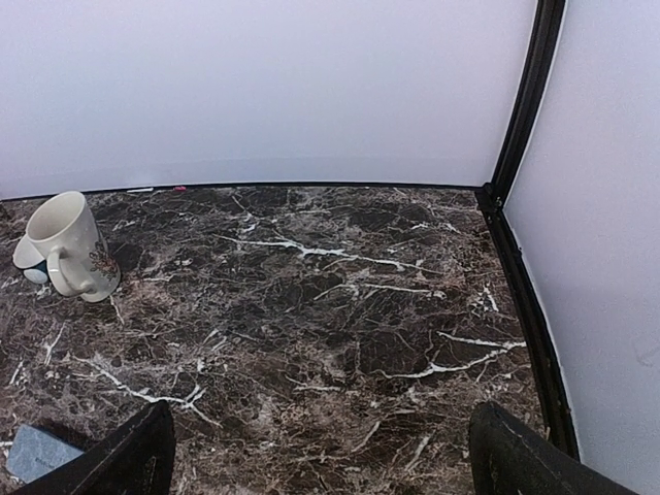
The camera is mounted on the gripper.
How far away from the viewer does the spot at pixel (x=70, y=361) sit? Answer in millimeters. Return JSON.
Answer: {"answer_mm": 369}
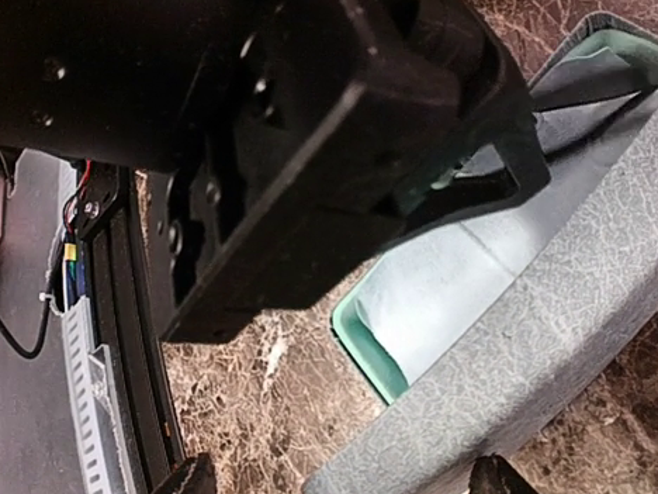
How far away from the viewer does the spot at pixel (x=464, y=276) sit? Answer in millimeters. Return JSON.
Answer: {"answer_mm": 164}
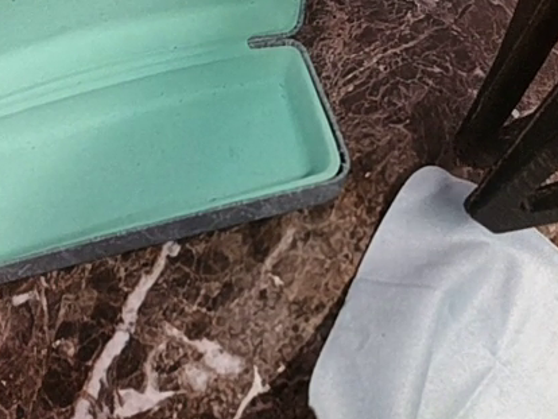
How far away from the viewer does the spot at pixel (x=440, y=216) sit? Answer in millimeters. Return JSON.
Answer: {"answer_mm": 155}
